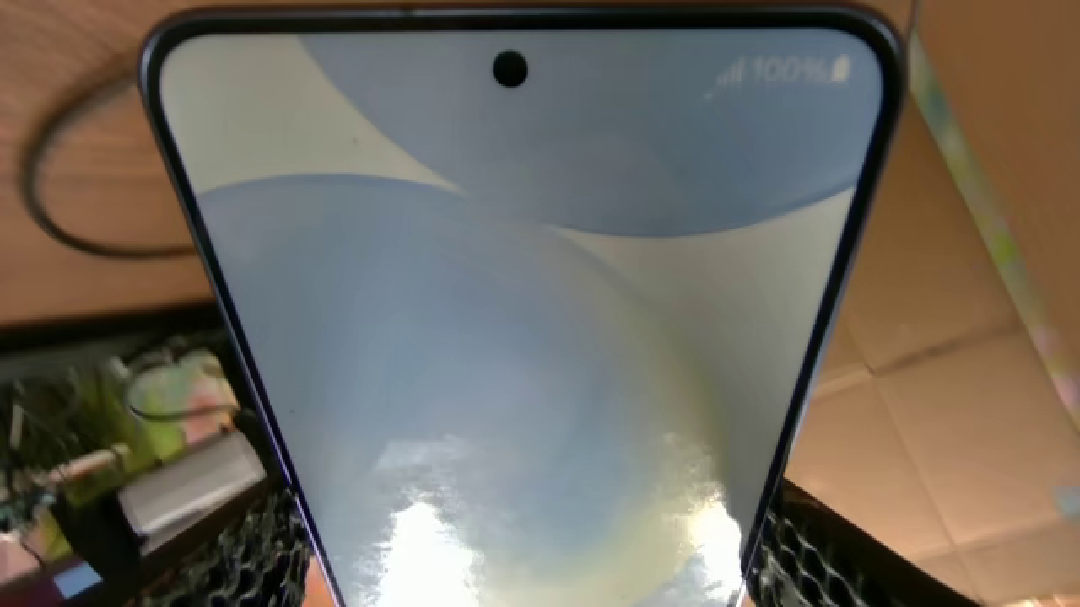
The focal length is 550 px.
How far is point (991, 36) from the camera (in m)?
0.612
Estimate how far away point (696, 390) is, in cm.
7.2
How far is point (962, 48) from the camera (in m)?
0.673
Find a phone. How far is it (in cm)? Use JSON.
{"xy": [527, 201], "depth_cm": 6.0}
